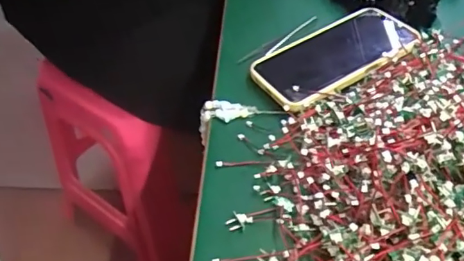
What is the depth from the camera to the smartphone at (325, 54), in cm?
50.8
